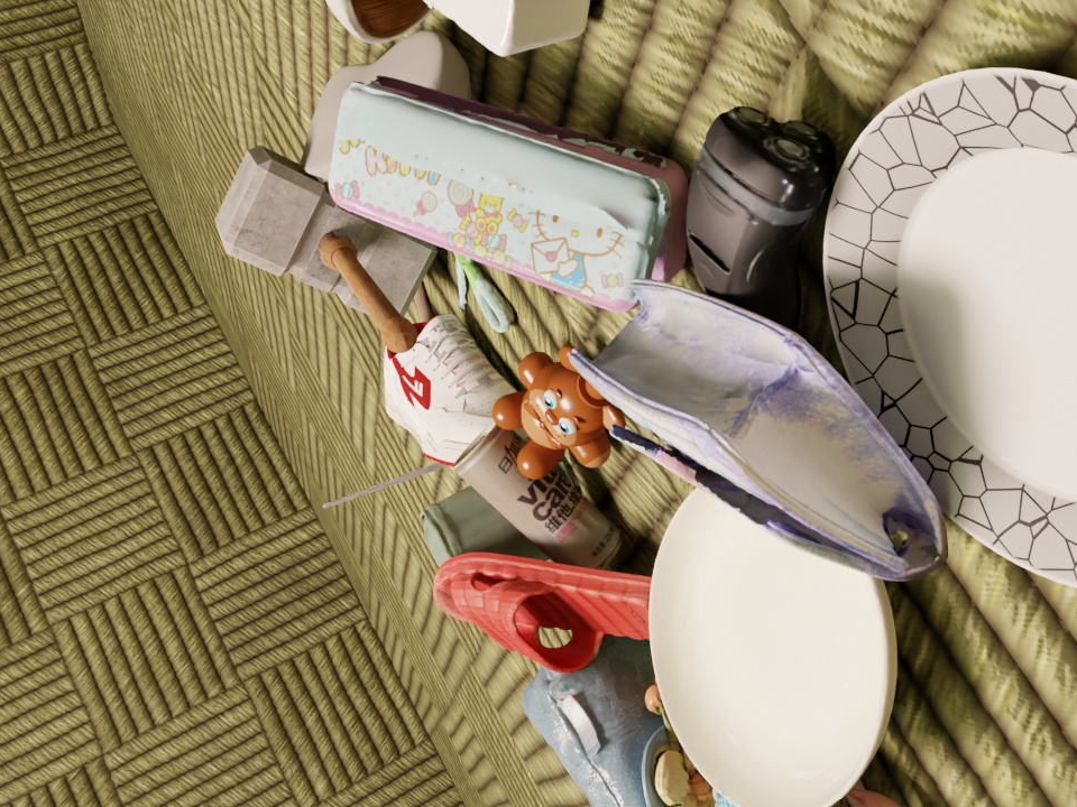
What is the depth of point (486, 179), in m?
0.529
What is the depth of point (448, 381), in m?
0.855
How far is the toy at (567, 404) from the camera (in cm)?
71.3
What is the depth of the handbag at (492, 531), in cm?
86.8
